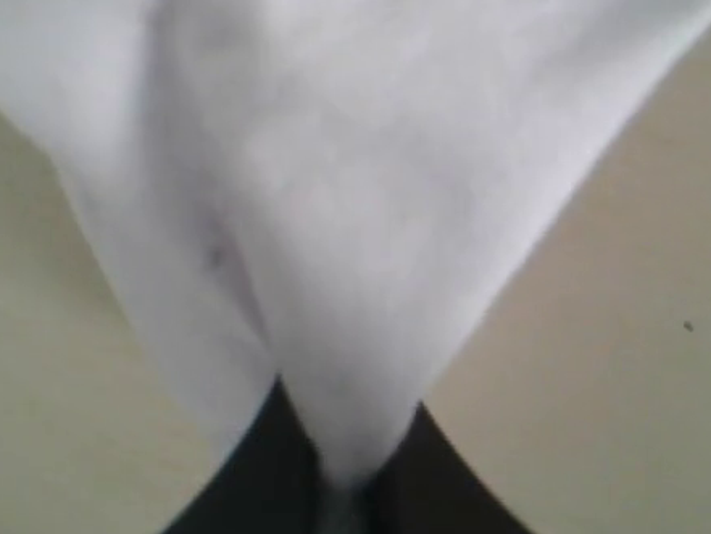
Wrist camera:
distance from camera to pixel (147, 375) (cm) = 19.8
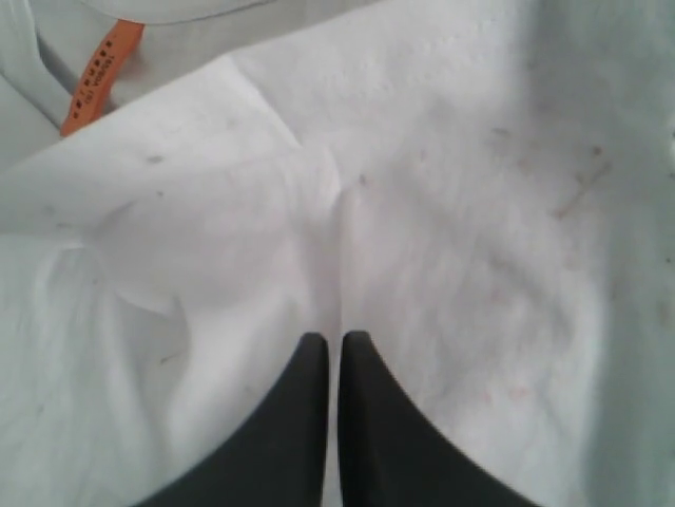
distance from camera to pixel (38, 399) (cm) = 24.4
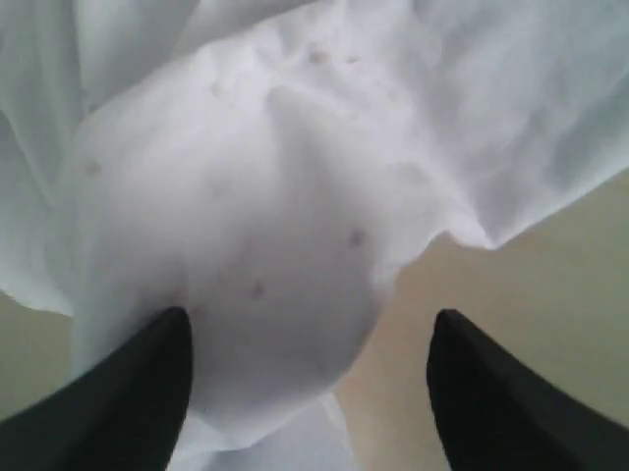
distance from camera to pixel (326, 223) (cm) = 12.6
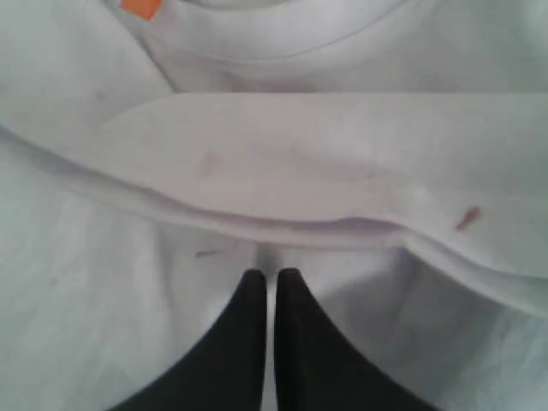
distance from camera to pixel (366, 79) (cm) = 14.3
